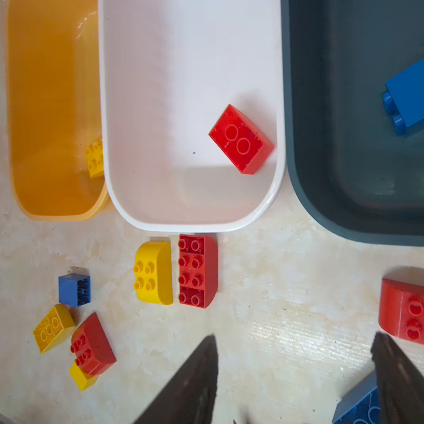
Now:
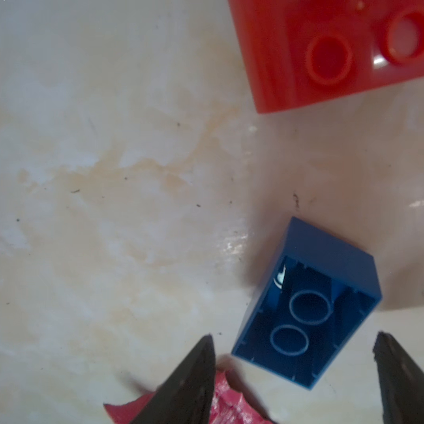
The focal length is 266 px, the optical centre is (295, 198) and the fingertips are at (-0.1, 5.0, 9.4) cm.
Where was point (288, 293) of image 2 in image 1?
[368, 405]
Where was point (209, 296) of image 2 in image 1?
[319, 386]
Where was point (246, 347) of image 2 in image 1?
[340, 422]
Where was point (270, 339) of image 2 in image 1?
[354, 423]
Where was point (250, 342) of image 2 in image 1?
[343, 421]
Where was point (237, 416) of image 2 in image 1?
out of view
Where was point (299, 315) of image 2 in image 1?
[371, 418]
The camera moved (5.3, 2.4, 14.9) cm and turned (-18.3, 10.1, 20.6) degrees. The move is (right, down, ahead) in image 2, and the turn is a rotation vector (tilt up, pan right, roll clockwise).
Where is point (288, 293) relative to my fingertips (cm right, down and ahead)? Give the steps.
In image 1: (368, 405)
Lens distortion: small
With the camera's turn undone = (368, 405) rotated by (18.3, -10.1, -20.6) degrees = (354, 266)
Shift in x = 354 − 288 = 66 px
Pixels from centre = 354 − 295 = 59 px
Depth = (focal length × move right − pixels from centre × move ahead) / shift = (266 × 5.3 − 59 × 14.9) / 66 = (1409.8 − 879.1) / 66 = 530.7 / 66 = 8.0 cm
Right of the camera ≈ -0.2 cm
Down from the camera ≈ 2.7 cm
Offset = (right, down, depth) − fingertips = (-0.2, 2.7, 8.0) − (-0.1, 5.0, 9.4) = (-0.1, -2.3, -1.4) cm
Would closing now pinch that exact spot? no
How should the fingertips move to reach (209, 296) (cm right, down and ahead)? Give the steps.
In image 1: (319, 386)
Lens distortion: small
With the camera's turn undone = (319, 386) rotated by (18.3, -10.1, -20.6) degrees = (313, 270)
Shift in x = 313 − 209 = 104 px
Pixels from centre = 313 − 295 = 18 px
Depth = (focal length × move right − pixels from centre × move ahead) / shift = (266 × 5.3 − 18 × 14.9) / 104 = (1409.8 − 268.2) / 104 = 1141.6 / 104 = 11.0 cm
Right of the camera ≈ -3.6 cm
Down from the camera ≈ 3.8 cm
Offset = (right, down, depth) − fingertips = (-3.6, 3.8, 11.0) − (-0.1, 5.0, 9.4) = (-3.5, -1.2, 1.6) cm
Would closing now pinch that exact spot? no
